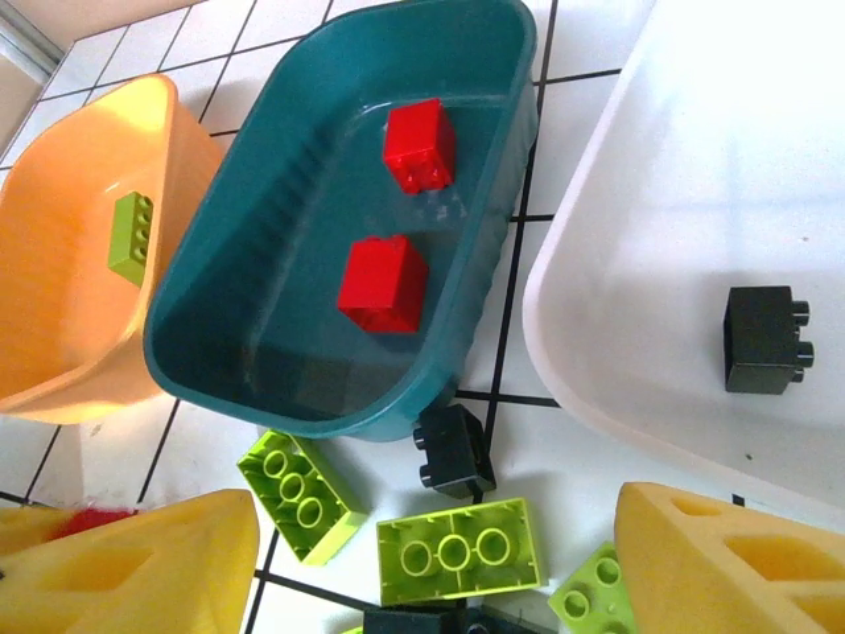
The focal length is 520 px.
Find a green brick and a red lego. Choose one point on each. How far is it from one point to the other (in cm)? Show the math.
Green brick: pixel (309, 502), depth ≈ 23.6 cm
Red lego: pixel (420, 135), depth ≈ 28.8 cm
Offset in the image plane ≈ 19.2 cm
Depth offset = 28.8 − 23.6 = 5.2 cm
Straight-line distance = √(offset in the image plane² + depth offset²) = √(19.2² + 5.2²) = 19.9 cm
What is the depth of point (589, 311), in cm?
23.3
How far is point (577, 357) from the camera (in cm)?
22.8
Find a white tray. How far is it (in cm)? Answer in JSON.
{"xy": [708, 185], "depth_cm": 24.5}
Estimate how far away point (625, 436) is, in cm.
15.6
